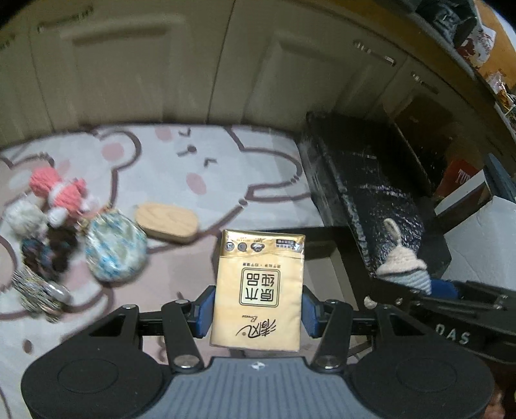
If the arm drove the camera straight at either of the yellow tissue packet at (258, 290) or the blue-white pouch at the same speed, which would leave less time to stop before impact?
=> the yellow tissue packet
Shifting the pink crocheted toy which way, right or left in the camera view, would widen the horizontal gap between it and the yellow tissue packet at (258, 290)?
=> left
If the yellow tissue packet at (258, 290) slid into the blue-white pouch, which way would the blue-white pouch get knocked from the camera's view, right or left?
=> left
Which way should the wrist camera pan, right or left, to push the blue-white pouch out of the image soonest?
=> right
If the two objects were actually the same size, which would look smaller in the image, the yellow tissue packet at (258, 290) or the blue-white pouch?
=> the blue-white pouch
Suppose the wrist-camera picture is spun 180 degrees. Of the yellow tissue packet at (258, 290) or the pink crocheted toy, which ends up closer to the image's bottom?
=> the pink crocheted toy
